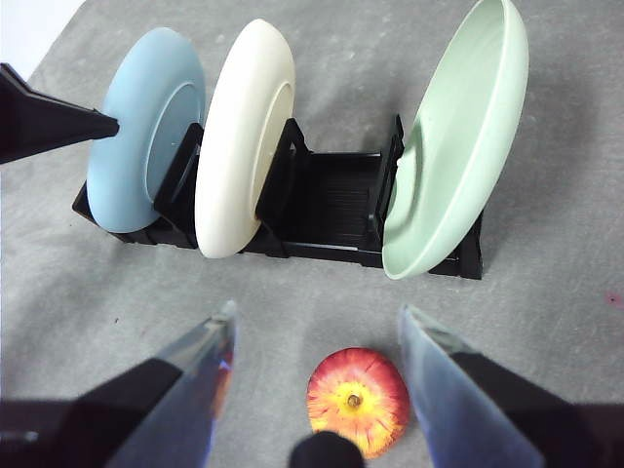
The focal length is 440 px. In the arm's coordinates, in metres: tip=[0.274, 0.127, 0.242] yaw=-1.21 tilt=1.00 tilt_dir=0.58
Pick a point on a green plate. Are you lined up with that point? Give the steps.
Green plate: at (451, 161)
Spot straight below the gripper: (420, 442)
Offset right in the image ~ 0.057 m
Offset up in the image ~ 0.184 m
Image right, in the arm's axes = (cos(yaw), sin(yaw)) = (cos(-1.21), sin(-1.21)) = (0.353, -0.936)
Image up, in the arm's axes = (-sin(yaw), cos(yaw)) = (0.936, 0.353)
Move = offset right * image right + offset up * image up = 0.057 * (0.353, -0.936) + 0.184 * (0.936, 0.353) = (0.192, 0.012) m
Goal = tip + move = (0.274, 0.127) + (0.192, 0.012) = (0.466, 0.139) m
Length of the move = sqrt(0.192**2 + 0.012**2) = 0.192 m
Lined up (within 0.02 m)? 0.192 >= 0.02, so no
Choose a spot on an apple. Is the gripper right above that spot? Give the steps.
Apple: at (358, 399)
Spot straight below the gripper: (420, 442)
Offset right in the image ~ -0.031 m
Offset up in the image ~ 0.019 m
Image right, in the arm's axes = (cos(yaw), sin(yaw)) = (cos(-1.21), sin(-1.21)) = (0.353, -0.936)
Image up, in the arm's axes = (-sin(yaw), cos(yaw)) = (0.936, 0.353)
Move = offset right * image right + offset up * image up = -0.031 * (0.353, -0.936) + 0.019 * (0.936, 0.353) = (0.007, 0.036) m
Goal = tip + move = (0.274, 0.127) + (0.007, 0.036) = (0.281, 0.163) m
Length of the move = sqrt(0.007**2 + 0.036**2) = 0.037 m
Lined up (within 0.02 m)? 0.037 >= 0.02, so no
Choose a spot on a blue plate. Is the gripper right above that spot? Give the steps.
Blue plate: at (154, 97)
Spot straight below the gripper: (420, 442)
Offset right in the image ~ -0.166 m
Offset up in the image ~ 0.241 m
Image right, in the arm's axes = (cos(yaw), sin(yaw)) = (cos(-1.21), sin(-1.21)) = (0.353, -0.936)
Image up, in the arm's axes = (-sin(yaw), cos(yaw)) = (0.936, 0.353)
Move = offset right * image right + offset up * image up = -0.166 * (0.353, -0.936) + 0.241 * (0.936, 0.353) = (0.167, 0.240) m
Goal = tip + move = (0.274, 0.127) + (0.167, 0.240) = (0.441, 0.367) m
Length of the move = sqrt(0.167**2 + 0.240**2) = 0.292 m
Lined up (within 0.02 m)? 0.292 >= 0.02, so no
